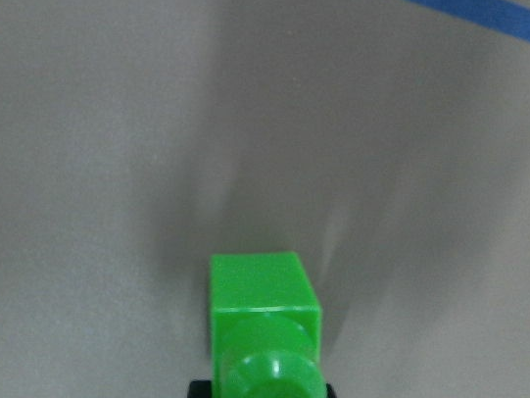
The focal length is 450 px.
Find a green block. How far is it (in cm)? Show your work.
Position in the image: (265, 307)
Edges: (210, 328), (320, 324)
Span in pixels = sqrt((320 - 210)**2 + (328 - 324)**2) = 110 px
Real span ~ 3.3 cm
Depth = focal length * real span / span in pixels = 450 * 3.3 / 110 = 13.5 cm
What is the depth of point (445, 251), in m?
0.17
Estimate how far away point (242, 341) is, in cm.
12.7
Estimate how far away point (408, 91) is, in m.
0.16
